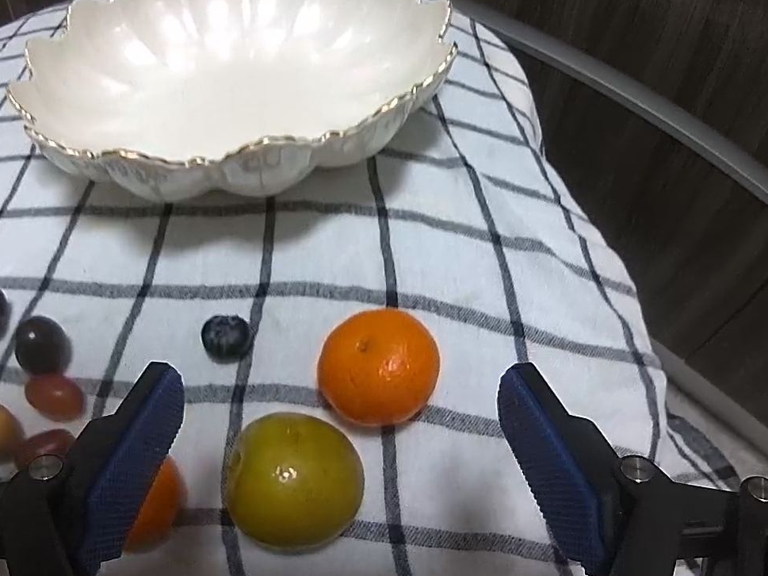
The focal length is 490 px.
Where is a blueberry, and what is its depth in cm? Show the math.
Pixel: (225, 336)
Opposite edges: (201, 339), (253, 337)
Size in the image = √((253 - 201)² + (339 - 337)²) = 52 px
True size ≈ 2.2 cm
Distance from the camera = focal length · true size / size in the image = 490 · 2.2 / 52 = 20.7 cm
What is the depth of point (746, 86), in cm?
36.7
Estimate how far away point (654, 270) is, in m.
0.58
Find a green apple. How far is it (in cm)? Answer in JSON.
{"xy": [295, 481], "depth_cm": 13.1}
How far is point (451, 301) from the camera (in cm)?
22.3
